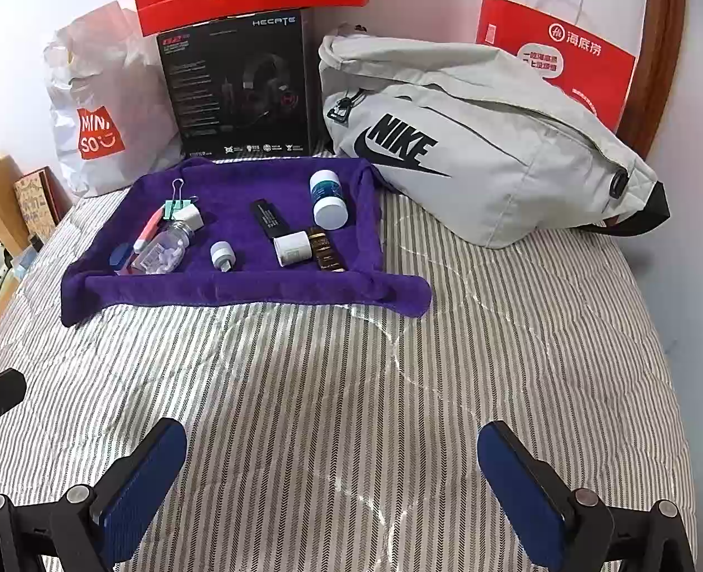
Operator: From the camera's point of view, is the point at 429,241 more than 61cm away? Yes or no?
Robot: no
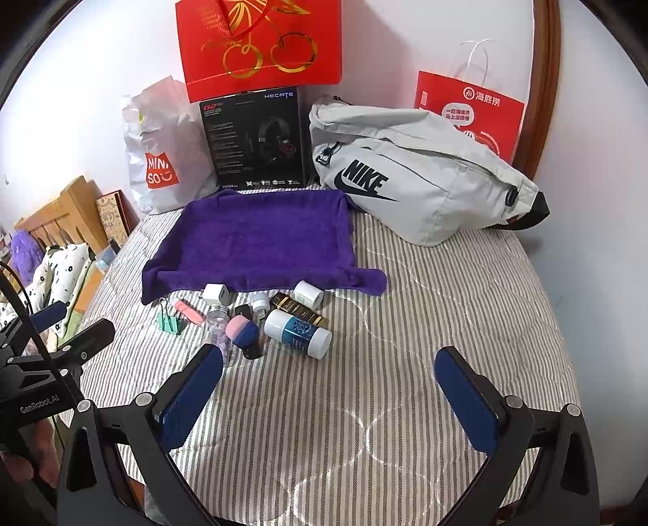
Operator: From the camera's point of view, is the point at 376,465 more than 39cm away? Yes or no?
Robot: no
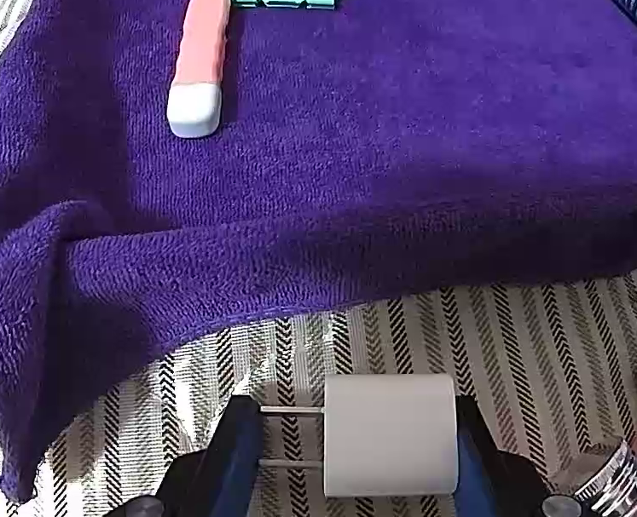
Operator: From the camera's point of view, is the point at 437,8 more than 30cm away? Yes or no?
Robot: no
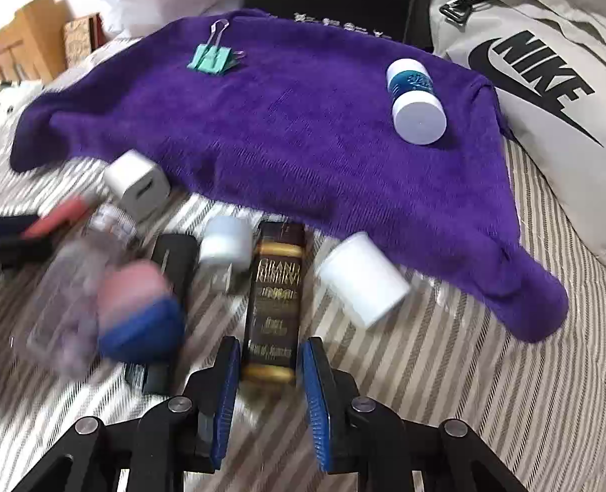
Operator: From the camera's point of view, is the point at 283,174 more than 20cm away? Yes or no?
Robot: no
